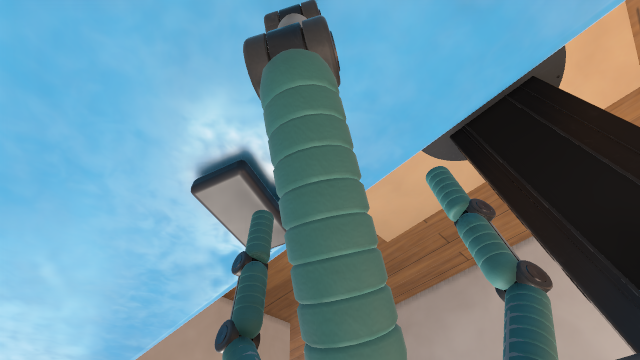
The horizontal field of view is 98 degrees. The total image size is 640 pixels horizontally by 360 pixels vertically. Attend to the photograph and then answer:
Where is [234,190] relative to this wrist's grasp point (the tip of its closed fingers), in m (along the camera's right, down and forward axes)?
(-0.101, 0.027, 0.126)

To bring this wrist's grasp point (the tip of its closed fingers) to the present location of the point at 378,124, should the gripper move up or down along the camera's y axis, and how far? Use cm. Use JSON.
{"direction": "up", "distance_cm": 4.2}

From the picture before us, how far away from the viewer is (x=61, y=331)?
506 mm

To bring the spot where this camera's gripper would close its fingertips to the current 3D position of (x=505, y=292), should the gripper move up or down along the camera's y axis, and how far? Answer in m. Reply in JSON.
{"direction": "down", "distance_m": 0.067}

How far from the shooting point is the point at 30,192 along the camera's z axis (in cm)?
31.6

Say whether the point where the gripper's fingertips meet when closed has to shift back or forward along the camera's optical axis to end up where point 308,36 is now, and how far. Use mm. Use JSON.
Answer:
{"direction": "back", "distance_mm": 121}

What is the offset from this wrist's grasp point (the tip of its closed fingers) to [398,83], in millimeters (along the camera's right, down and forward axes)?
(65, -76, 92)

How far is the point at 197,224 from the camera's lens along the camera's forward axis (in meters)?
0.364

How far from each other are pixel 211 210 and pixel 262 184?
6.4 cm

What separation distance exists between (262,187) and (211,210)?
0.064m

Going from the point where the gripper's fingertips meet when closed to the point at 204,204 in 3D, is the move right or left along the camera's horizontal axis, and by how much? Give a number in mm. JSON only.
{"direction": "left", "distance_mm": 138}

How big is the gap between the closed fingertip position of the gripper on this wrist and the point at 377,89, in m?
0.126

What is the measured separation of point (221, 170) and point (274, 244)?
0.120 metres

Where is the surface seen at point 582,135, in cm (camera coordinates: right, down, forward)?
(54.6, -9.3, 58.4)

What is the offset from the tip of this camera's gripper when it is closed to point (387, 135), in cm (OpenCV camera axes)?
(6.3, -3.2, 12.6)

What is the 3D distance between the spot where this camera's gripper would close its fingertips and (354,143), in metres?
0.134

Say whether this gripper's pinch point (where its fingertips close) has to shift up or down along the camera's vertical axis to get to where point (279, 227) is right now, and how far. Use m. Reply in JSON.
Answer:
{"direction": "down", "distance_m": 0.074}

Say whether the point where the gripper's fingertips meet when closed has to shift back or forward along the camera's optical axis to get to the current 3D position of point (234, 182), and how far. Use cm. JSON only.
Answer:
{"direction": "forward", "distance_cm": 12.0}

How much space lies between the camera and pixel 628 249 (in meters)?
0.443

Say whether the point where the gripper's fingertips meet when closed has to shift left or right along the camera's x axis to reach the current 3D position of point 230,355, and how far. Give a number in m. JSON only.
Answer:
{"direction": "left", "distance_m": 0.050}
